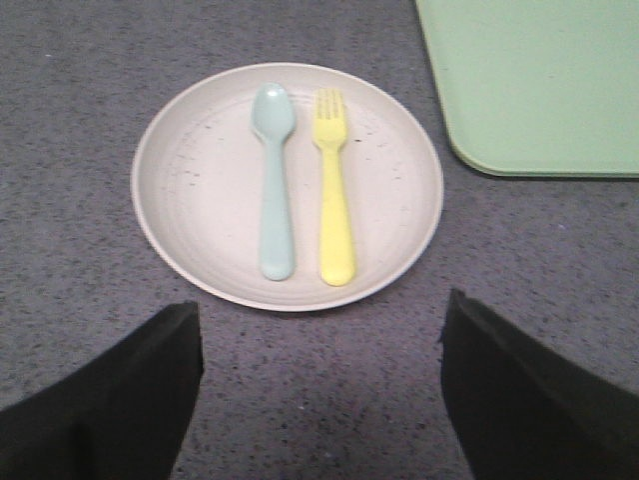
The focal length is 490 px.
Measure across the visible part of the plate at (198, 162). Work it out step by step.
Actual span ≈ 19.8 cm
Edges: (131, 187), (442, 187)
Span in the image = 442 - 131 = 311 px
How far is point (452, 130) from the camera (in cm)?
36.5
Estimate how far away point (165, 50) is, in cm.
41.4
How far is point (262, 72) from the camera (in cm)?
37.1
